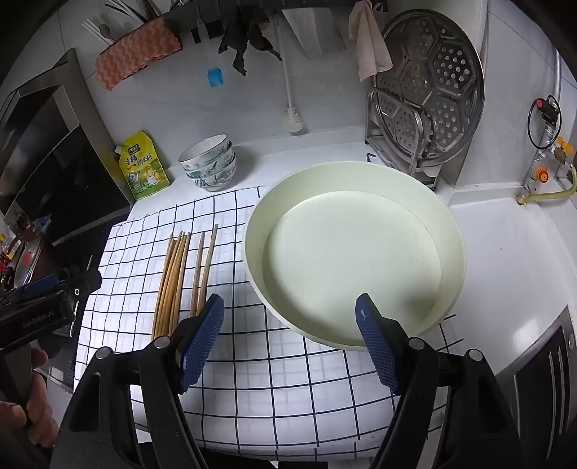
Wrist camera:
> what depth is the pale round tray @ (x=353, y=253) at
0.299 metres.
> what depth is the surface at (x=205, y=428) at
0.195 metres.
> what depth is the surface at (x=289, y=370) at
0.240 metres.
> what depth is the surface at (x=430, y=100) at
0.244 metres.
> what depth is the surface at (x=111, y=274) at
0.363 metres.
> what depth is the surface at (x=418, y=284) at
0.256 metres.
